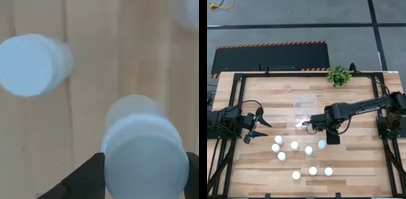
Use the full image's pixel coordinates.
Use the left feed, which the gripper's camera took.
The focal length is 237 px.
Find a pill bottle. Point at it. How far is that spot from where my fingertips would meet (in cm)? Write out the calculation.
Where the fingertips would meet: at (143, 162), depth ≈ 10.9 cm
Pill bottle: at (144, 167), depth ≈ 9.5 cm
Forward = object depth - fingertip depth = 9.5 - 10.9 = -1.4 cm
Right of the fingertips ≈ -0.1 cm
Down from the fingertips ≈ 0.0 cm
Distance = √(forward² + right² + down²) = √((-1.4)² + (-0.1)² + 0.0²) = 1.4 cm
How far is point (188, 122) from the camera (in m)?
0.231
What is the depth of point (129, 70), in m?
0.213
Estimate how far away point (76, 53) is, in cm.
20.6
